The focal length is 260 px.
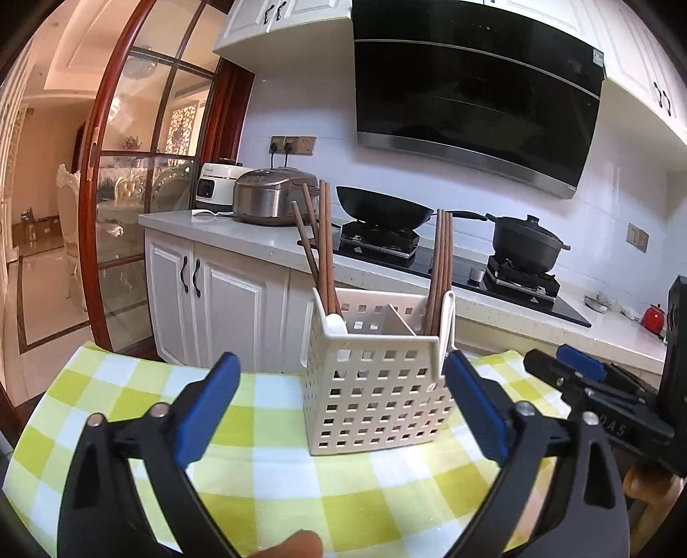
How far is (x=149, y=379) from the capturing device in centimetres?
24.8

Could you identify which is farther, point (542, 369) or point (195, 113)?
point (195, 113)

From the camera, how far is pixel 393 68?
27.00 inches

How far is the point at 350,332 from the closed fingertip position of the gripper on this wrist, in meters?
0.122

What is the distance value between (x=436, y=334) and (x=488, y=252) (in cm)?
89.2

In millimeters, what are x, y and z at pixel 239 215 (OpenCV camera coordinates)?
(-370, -243, 882)

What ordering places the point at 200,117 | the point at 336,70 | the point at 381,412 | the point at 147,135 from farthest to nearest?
the point at 200,117 → the point at 336,70 → the point at 147,135 → the point at 381,412

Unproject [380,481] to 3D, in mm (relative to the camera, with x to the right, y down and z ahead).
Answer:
(36, 188, 196)

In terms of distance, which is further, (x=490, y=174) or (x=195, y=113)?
(x=195, y=113)

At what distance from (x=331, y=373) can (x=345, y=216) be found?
104.0 centimetres

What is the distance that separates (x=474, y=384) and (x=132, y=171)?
138.5cm

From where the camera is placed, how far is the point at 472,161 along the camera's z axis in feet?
2.707

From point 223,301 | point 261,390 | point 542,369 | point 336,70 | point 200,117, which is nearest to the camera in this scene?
point 542,369

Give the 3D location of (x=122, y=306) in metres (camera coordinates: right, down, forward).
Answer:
(-1.111, 0.118, 0.989)

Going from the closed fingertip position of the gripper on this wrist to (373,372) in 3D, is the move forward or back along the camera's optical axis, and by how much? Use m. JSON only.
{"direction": "forward", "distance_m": 0.053}

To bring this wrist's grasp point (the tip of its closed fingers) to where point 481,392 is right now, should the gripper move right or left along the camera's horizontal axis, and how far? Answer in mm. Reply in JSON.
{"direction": "right", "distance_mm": 49}

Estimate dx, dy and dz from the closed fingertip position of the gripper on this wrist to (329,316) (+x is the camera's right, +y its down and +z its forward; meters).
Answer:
(-0.010, -0.009, 0.071)

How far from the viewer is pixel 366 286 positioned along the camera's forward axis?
54.1cm

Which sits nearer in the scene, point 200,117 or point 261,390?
point 261,390

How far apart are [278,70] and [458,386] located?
159.5 centimetres

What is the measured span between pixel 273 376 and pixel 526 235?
0.685m

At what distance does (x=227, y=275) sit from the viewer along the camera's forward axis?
0.725 meters

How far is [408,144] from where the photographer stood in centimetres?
89.1

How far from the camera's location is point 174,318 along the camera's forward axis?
2.974 feet

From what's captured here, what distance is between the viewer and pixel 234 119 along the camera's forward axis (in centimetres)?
119.1

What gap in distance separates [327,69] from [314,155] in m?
0.484

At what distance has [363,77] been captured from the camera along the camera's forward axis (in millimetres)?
748
